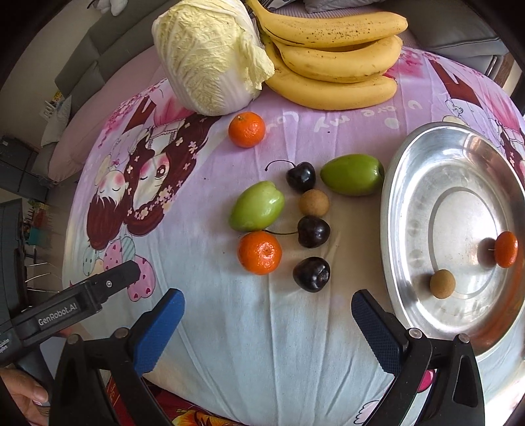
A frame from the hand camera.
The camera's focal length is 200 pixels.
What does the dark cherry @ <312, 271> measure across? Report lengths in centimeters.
2.8 centimeters
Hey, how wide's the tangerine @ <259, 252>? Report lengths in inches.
1.4 inches
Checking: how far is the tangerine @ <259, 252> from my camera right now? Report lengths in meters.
0.163 meters
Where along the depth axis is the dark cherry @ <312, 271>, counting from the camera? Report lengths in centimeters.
15.2 centimeters
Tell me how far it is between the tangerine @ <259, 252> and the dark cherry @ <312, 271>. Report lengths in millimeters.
45 millimeters
